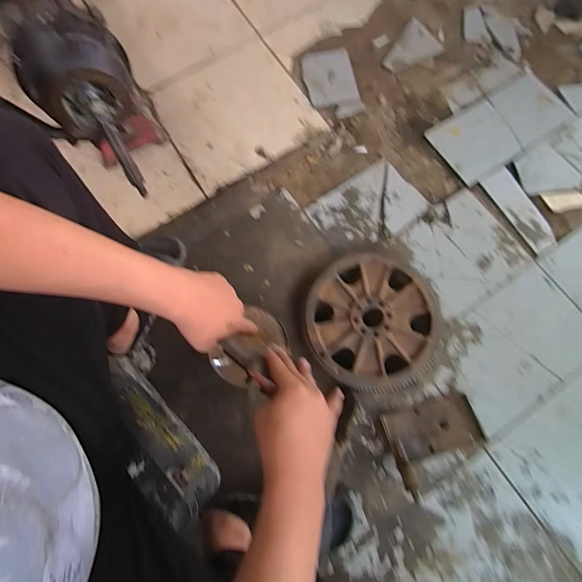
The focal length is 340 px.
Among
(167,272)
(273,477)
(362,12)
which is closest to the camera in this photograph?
(273,477)

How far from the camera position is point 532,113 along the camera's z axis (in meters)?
0.896

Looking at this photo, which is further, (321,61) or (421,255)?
(321,61)

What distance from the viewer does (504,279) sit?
2.623ft

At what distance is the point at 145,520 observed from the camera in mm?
476

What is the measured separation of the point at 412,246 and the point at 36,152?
2.457ft

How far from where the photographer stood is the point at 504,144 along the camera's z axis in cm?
88.0

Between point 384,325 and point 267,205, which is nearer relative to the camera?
point 384,325

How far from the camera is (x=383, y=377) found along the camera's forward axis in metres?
0.727

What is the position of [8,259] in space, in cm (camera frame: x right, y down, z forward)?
(-26.2, -2.9, 31.3)

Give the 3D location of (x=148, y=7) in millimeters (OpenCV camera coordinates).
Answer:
(-440, -873, 1043)

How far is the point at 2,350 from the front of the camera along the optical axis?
377mm

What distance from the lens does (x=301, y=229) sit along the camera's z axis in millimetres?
859

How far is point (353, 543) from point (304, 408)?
518mm

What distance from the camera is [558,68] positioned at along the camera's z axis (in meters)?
0.922

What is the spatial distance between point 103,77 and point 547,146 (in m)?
1.025

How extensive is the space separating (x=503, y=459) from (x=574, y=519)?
0.153 meters

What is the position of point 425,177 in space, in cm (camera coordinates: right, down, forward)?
(35.3, -29.9, 89.1)

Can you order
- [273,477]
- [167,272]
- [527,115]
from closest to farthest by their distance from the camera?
[273,477]
[167,272]
[527,115]

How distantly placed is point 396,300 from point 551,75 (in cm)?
78.1

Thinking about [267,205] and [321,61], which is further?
[321,61]

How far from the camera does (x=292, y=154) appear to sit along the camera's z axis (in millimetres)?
918

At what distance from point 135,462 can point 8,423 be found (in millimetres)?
266
